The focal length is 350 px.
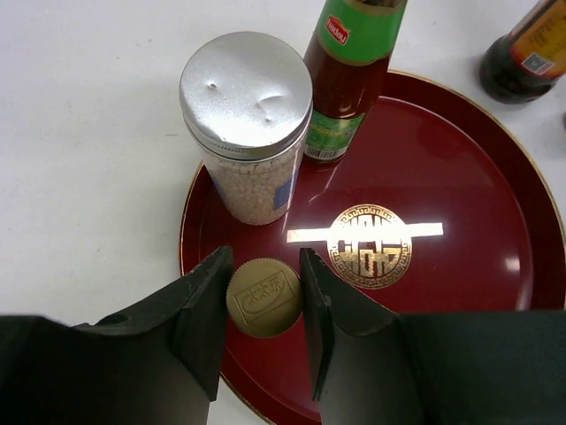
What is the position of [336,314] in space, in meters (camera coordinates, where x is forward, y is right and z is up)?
(0.076, 0.013, -0.021)

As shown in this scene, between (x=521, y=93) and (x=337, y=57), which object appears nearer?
(x=337, y=57)

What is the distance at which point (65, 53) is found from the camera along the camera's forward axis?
1.043ft

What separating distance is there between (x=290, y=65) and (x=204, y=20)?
232mm

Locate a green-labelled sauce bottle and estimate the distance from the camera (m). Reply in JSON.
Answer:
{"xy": [349, 76], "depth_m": 0.184}

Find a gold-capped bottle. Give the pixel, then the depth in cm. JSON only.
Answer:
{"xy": [264, 298], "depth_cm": 12.1}

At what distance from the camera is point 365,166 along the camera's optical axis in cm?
30.2

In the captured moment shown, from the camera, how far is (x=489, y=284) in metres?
0.282

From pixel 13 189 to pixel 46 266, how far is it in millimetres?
75

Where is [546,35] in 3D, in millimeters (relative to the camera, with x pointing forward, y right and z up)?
(258, 204, 137)

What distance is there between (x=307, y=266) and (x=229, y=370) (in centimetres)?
16.8

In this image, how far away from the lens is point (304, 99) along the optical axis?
14.7cm

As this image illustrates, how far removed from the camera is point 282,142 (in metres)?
0.145

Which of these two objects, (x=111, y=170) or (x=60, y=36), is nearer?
(x=111, y=170)

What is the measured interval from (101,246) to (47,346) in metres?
0.273

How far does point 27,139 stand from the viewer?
298mm

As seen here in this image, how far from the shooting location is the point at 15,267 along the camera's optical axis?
0.274 metres

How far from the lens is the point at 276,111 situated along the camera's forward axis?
14.5 centimetres

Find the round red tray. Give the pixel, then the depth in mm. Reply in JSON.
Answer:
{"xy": [459, 177], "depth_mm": 303}
